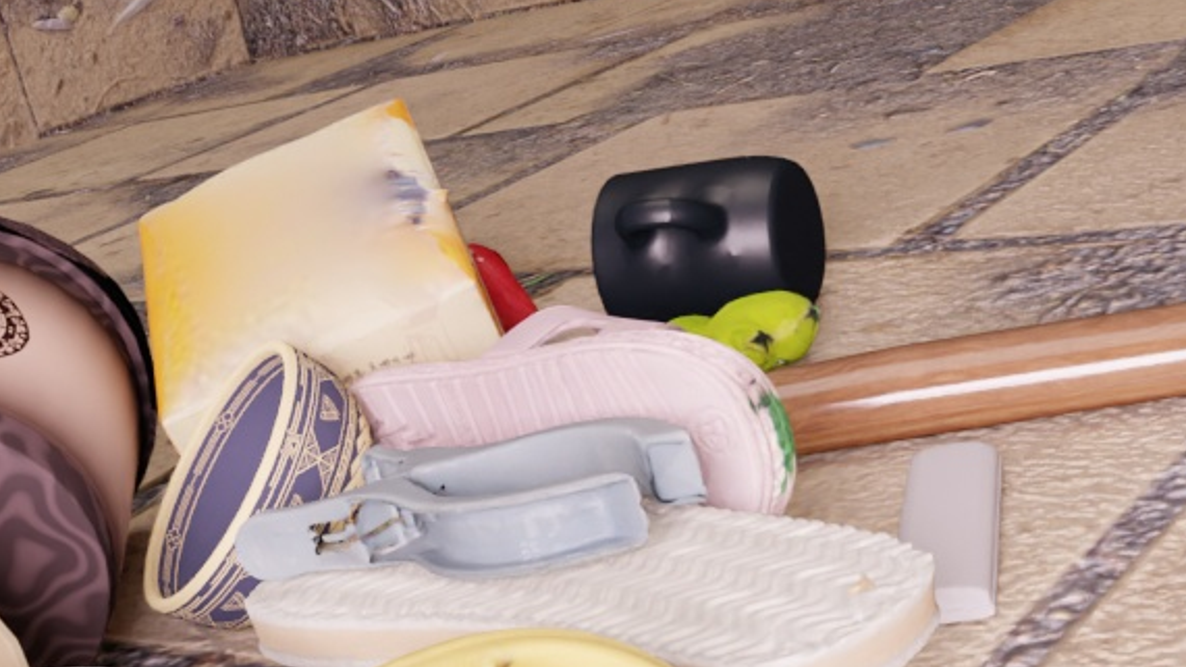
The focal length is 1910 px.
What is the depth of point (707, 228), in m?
0.893
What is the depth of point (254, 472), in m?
0.704
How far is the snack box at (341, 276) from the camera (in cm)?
85.9
